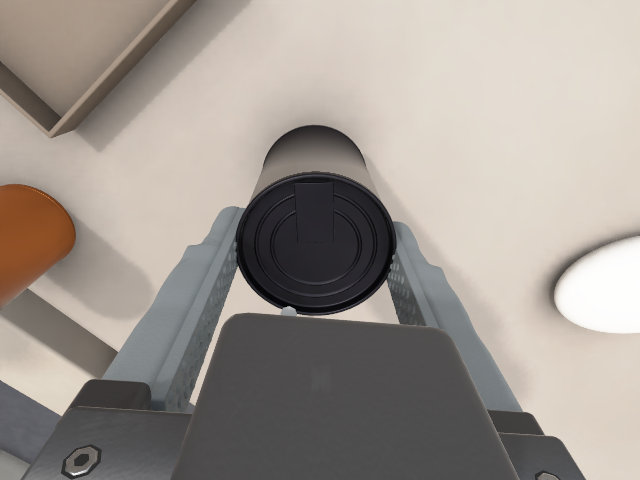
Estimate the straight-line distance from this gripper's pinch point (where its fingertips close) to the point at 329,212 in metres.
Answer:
0.032

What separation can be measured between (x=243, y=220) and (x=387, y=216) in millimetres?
52

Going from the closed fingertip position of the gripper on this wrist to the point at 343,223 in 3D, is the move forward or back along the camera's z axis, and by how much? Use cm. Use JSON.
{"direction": "back", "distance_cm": 2.7}

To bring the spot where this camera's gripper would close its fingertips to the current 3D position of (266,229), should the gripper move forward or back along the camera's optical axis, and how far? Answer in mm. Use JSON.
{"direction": "back", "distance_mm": 26}

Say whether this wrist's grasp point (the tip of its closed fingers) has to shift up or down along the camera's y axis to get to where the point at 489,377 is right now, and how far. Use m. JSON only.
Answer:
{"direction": "down", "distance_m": 0.036}

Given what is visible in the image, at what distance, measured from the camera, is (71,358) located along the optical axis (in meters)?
0.401

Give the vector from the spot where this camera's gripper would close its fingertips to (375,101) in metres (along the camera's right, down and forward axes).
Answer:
(0.037, -0.082, 0.064)

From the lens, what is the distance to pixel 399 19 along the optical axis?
213 millimetres

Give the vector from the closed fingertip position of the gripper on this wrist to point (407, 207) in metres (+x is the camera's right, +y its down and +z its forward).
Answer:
(0.064, -0.019, 0.098)

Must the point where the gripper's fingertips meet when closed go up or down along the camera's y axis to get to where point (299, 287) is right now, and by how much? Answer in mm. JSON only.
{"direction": "down", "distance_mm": 23}

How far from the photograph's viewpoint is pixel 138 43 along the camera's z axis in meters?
0.194

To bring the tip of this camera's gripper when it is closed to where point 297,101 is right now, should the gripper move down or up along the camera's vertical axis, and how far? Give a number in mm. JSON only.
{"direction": "up", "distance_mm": 82}

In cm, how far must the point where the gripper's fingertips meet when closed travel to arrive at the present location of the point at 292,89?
10.7

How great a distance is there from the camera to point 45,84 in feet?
0.726

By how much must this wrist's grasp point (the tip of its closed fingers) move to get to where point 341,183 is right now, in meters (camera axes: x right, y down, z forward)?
(0.010, -0.016, -0.034)

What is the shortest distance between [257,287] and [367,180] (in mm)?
62

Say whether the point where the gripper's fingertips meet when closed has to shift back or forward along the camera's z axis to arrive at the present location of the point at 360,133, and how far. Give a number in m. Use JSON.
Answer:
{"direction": "forward", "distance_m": 0.073}

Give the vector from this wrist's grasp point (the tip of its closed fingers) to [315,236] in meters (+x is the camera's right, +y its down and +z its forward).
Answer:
(0.001, 0.003, -0.027)

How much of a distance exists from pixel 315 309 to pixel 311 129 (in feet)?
0.320

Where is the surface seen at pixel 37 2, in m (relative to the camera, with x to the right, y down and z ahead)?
(-0.152, -0.128, 0.202)
